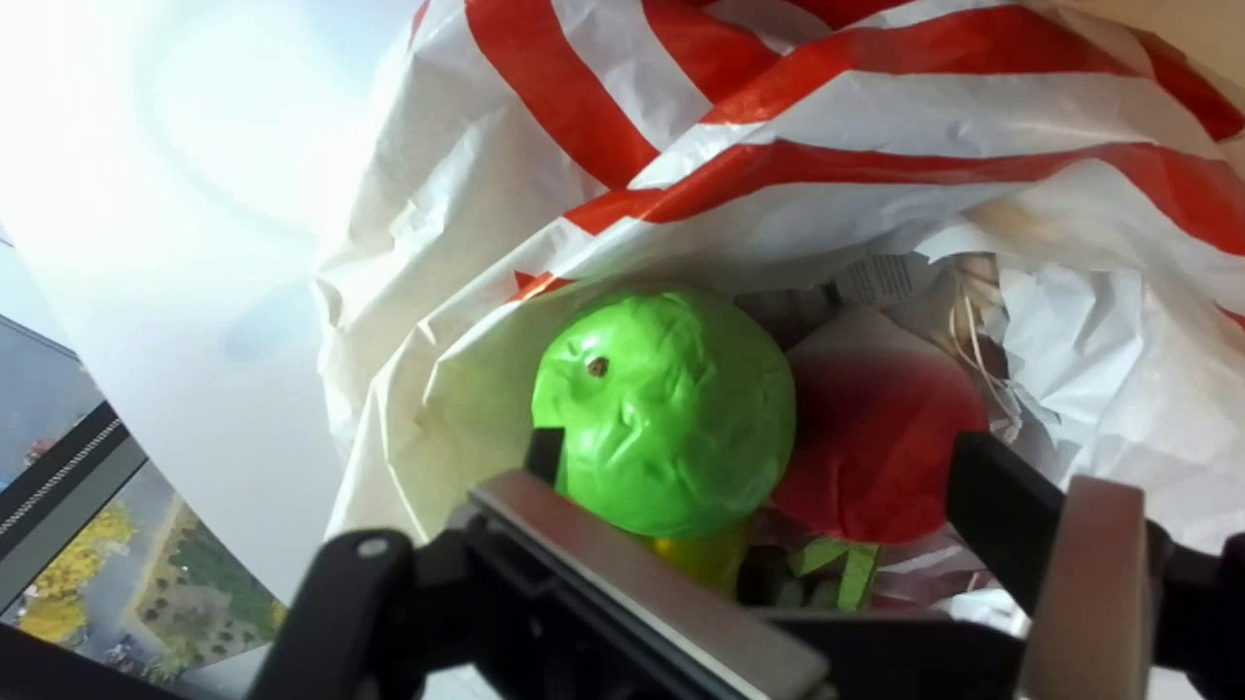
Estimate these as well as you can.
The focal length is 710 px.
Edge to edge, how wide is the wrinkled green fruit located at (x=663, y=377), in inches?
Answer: Around 3 in
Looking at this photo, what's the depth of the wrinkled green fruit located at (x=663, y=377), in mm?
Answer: Around 183 mm
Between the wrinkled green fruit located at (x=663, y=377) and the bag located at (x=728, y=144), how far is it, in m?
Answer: Around 0.06 m
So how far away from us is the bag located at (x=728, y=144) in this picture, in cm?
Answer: Around 17 cm
